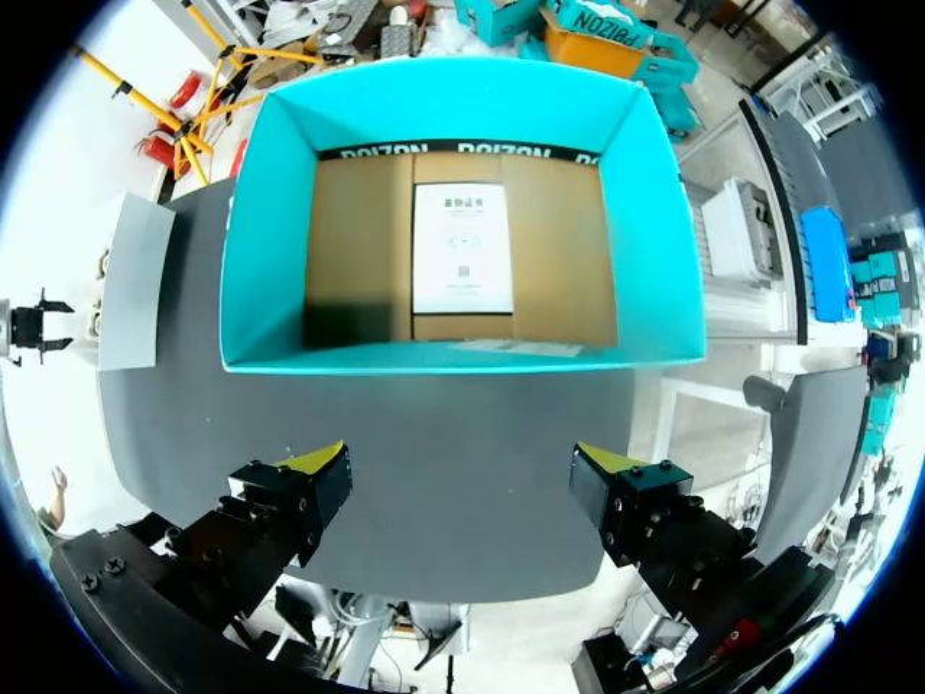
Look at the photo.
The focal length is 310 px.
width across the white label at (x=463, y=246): 11.5 centimeters
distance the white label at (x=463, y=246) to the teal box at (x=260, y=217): 23.0 centimeters
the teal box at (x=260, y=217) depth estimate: 23.5 centimeters
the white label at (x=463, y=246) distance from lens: 34.9 centimeters
